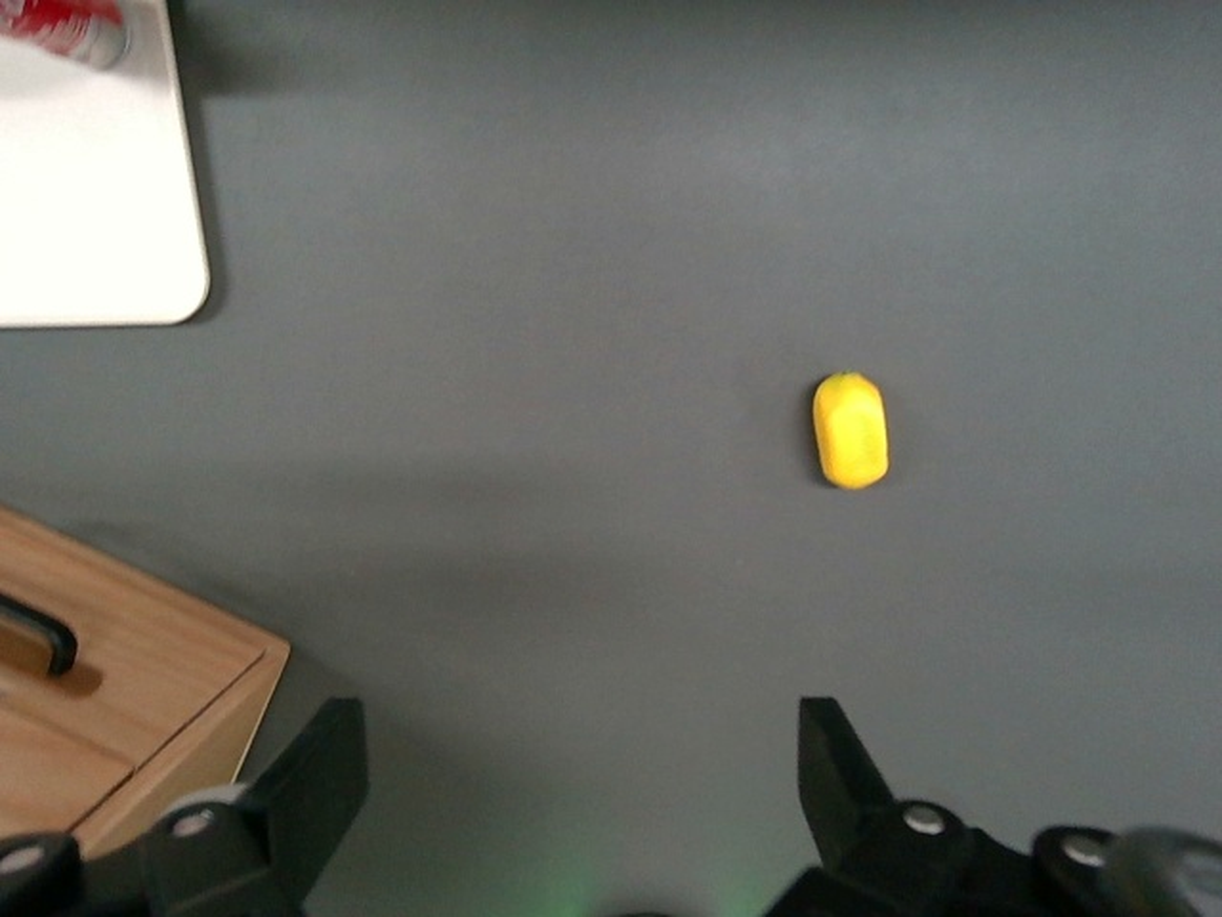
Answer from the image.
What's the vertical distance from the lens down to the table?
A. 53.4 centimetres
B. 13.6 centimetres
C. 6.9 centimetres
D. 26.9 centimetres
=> A
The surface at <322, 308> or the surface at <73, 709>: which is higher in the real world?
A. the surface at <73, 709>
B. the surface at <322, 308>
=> A
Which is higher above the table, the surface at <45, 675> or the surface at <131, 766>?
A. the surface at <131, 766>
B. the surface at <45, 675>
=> A
